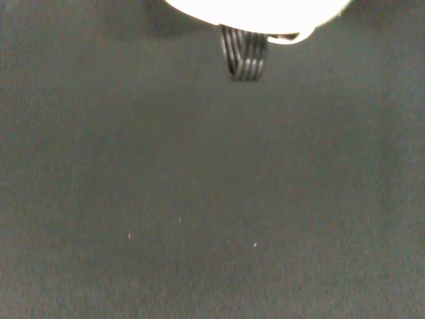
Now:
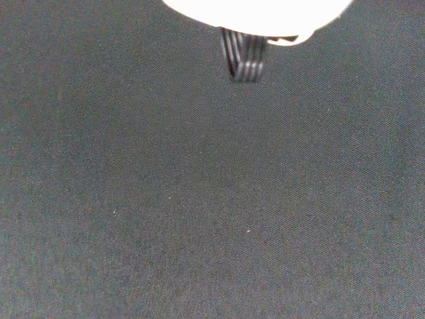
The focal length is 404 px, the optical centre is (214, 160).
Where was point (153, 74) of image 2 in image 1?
[161, 110]
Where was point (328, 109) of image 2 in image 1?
[317, 131]
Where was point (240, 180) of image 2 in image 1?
[244, 198]
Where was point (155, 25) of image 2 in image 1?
[161, 69]
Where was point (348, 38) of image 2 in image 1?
[328, 71]
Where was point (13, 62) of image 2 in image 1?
[36, 107]
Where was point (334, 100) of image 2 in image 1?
[322, 122]
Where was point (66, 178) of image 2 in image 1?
[85, 207]
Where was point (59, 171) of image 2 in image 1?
[78, 201]
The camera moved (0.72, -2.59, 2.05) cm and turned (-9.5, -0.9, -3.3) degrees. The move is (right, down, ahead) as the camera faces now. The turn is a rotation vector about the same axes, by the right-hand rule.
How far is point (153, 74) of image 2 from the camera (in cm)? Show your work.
In image 1: (161, 110)
Lens distortion: small
With the camera's turn undone = (161, 110) rotated by (9.5, 0.9, 3.3) degrees = (171, 37)
Disparity in y = 37 - 74 = -37 px
Pixels from centre = 37 - 160 = -123 px
Depth = (focal length × move down - pixels from centre × move ahead) / disparity = (404 × (-2.59) - (-123) × 2.05) / (-37) = (-1046.36 - (-252.15)) / (-37) = -794.21 / (-37) = 21.5 cm
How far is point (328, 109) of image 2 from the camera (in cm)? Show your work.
In image 1: (317, 131)
Lens distortion: small
With the camera's turn undone = (317, 131) rotated by (9.5, 0.9, 3.3) degrees = (330, 68)
Disparity in y = 68 - 109 = -41 px
Pixels from centre = 68 - 160 = -92 px
Depth = (focal length × move down - pixels from centre × move ahead) / disparity = (404 × (-2.59) - (-92) × 2.05) / (-41) = (-1046.36 - (-188.6)) / (-41) = -857.76 / (-41) = 20.9 cm
